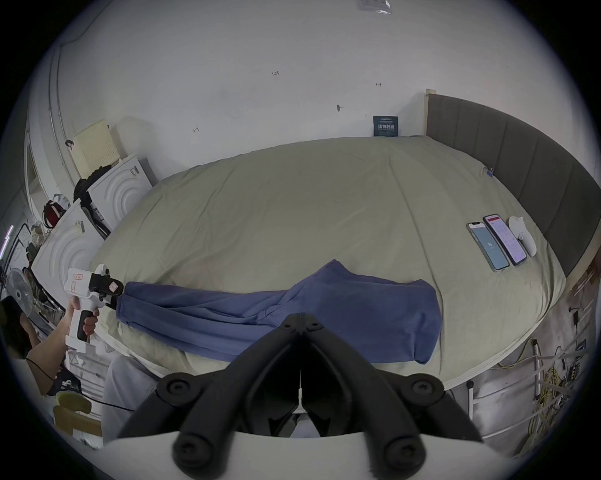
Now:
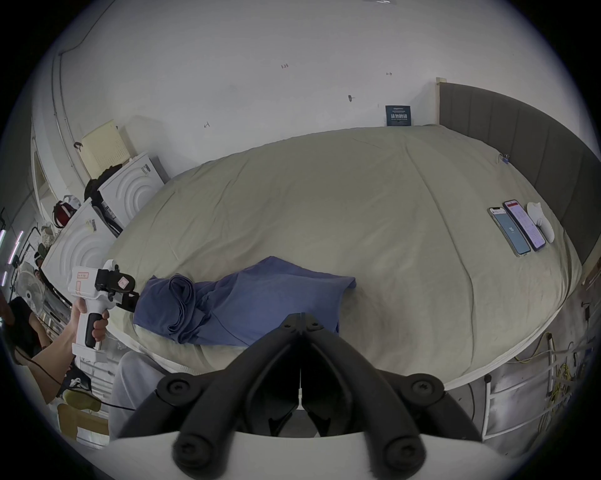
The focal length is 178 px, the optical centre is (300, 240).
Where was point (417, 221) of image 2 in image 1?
[393, 237]
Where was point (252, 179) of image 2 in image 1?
[237, 189]
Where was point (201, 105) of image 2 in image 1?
[191, 109]
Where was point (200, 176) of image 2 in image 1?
[187, 182]
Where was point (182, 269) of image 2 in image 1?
[167, 278]
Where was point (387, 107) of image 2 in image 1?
[375, 117]
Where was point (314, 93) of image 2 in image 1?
[303, 102]
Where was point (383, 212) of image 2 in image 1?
[360, 227]
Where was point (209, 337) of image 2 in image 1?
[194, 343]
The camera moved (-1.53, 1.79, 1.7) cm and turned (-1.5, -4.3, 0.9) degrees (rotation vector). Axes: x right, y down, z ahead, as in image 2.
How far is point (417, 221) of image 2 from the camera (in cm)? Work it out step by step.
In image 1: (393, 237)
Lens distortion: too large to triangulate
Depth by eye ≈ 29.5 cm
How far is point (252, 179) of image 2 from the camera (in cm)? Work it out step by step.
In image 1: (237, 189)
Lens distortion: small
With the camera's turn undone = (237, 189) rotated by (1.5, 4.3, -0.9) degrees = (250, 186)
Disparity in y = 186 - 179 = 7 px, too small to triangulate
Depth by eye ≈ 58.3 cm
